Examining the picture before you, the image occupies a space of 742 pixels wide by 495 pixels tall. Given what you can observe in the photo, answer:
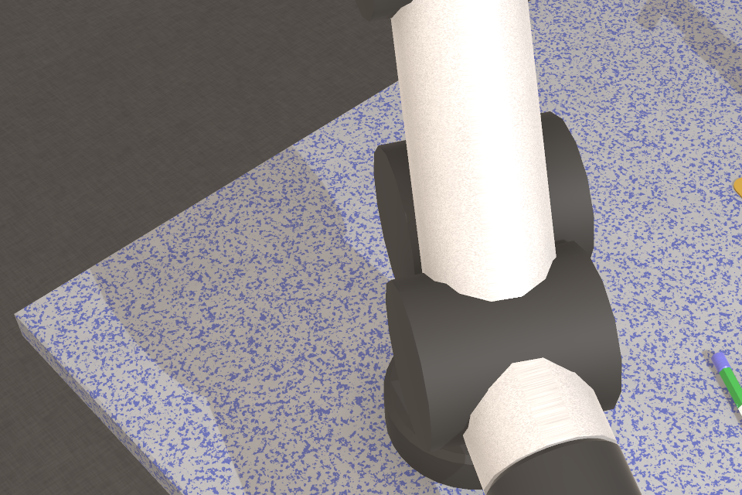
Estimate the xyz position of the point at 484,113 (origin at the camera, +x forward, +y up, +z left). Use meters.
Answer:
(0.553, 0.062, -0.052)

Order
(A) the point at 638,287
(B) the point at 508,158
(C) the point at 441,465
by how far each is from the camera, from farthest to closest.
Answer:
(A) the point at 638,287 → (C) the point at 441,465 → (B) the point at 508,158

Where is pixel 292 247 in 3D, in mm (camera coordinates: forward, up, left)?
(884, 0, 58)

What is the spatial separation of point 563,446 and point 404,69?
19.0 cm

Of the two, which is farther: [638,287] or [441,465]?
[638,287]

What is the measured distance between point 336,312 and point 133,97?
1.608 metres

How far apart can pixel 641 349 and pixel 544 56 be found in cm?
32.6

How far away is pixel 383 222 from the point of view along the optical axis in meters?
0.661

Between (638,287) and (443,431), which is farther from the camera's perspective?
(638,287)

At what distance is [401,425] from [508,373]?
0.611ft

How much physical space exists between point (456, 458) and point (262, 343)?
0.584 ft

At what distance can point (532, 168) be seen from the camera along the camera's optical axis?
0.564 meters

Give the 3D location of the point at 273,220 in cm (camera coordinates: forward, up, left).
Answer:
(90.5, 2.1, 7.3)

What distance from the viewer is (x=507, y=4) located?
0.553m

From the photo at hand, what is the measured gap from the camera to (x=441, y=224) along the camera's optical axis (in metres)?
0.567

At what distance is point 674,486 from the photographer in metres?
0.728

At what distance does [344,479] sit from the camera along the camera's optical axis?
742 mm

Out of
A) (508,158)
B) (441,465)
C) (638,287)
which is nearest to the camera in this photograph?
(508,158)

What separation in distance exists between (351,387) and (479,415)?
244 mm

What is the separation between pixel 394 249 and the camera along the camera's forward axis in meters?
0.643

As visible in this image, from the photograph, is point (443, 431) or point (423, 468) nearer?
point (443, 431)

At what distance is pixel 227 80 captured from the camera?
236.7 centimetres

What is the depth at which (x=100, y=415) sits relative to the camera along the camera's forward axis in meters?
0.807
